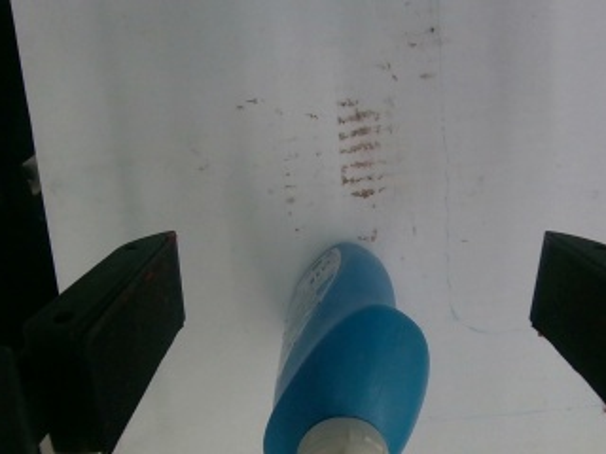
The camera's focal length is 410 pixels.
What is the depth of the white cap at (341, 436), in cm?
14.0
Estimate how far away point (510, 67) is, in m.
0.295
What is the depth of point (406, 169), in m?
0.304
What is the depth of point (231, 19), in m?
0.288
